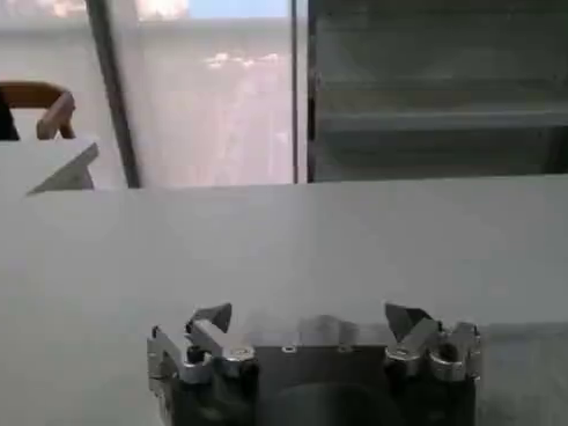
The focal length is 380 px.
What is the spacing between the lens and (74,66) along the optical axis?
147.0 centimetres

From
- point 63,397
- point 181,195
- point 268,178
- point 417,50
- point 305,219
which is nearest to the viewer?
point 63,397

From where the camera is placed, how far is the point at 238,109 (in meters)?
1.515

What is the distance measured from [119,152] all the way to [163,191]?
4.384 ft

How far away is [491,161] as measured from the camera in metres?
1.365

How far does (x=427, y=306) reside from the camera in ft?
0.816

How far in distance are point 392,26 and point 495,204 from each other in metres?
1.003

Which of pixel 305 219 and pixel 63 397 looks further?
pixel 305 219

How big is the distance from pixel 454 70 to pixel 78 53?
1361 mm

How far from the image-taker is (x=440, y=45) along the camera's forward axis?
121.6 centimetres

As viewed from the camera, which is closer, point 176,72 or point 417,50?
point 417,50

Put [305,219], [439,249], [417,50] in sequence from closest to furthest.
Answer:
[439,249], [305,219], [417,50]

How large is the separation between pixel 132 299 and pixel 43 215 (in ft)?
0.608

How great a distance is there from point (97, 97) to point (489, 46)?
1.437 metres

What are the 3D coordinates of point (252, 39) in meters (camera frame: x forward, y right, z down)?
(1.396, -0.113, -0.630)

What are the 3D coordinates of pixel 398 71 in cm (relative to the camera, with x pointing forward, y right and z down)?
(125.1, 37.6, -46.4)

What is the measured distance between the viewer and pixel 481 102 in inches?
40.43

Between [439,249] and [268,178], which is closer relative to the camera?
[439,249]

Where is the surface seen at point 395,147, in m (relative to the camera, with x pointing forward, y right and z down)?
(1.334, 0.389, -0.228)

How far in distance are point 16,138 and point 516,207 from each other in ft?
5.209

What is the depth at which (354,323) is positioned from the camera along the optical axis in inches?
9.30

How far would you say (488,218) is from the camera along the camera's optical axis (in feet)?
1.148

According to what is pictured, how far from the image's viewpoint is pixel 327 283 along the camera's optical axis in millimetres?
274
